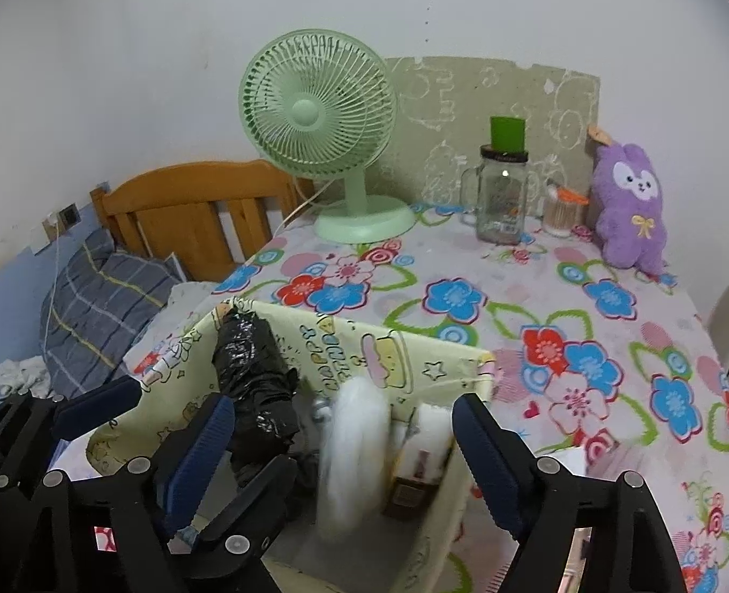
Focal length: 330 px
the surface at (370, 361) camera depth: 20.6 cm
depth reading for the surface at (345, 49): 31.1 cm
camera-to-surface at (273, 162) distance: 44.5 cm
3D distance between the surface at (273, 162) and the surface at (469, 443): 45.7 cm
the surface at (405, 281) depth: 41.1 cm
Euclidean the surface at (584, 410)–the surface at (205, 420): 28.7 cm
